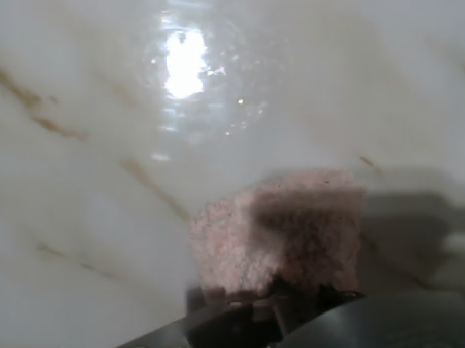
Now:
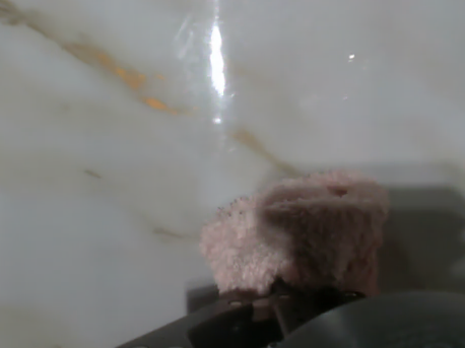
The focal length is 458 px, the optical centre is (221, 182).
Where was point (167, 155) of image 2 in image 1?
[56, 177]
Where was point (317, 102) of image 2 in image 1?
[203, 143]
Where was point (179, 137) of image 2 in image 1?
[70, 161]
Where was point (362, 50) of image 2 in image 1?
[250, 99]
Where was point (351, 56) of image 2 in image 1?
[239, 104]
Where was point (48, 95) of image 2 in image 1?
out of view
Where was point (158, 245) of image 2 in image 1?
[41, 262]
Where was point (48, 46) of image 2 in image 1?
out of view
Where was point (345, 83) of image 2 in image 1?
[231, 128]
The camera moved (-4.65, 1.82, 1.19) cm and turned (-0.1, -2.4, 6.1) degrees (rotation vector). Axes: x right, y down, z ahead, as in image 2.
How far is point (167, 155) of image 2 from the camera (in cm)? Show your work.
Same point in image 1: (56, 177)
Lens distortion: small
Without the rotation = (56, 177) rotated by (0.1, 2.4, -6.1) degrees = (78, 193)
Shift in x = 78 − 167 = -89 px
Pixels from centre = 78 − 221 = -143 px
Depth = (focal length × move right − pixels from centre × move ahead) / shift = (458 × (-4.65) − (-143) × 1.19) / (-89) = (-2129.7 − (-170.17)) / (-89) = -1959.53 / (-89) = 22.0 cm
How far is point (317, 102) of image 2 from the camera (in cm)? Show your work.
Same point in image 1: (203, 143)
Lens distortion: small
Without the rotation = (203, 143) rotated by (0.1, 2.4, -6.1) degrees = (218, 143)
Shift in x = 218 − 317 = -99 px
Pixels from centre = 218 − 221 = -3 px
Depth = (focal length × move right − pixels from centre × move ahead) / shift = (458 × (-4.65) − (-3) × 1.19) / (-99) = (-2129.7 − (-3.57)) / (-99) = -2126.13 / (-99) = 21.5 cm
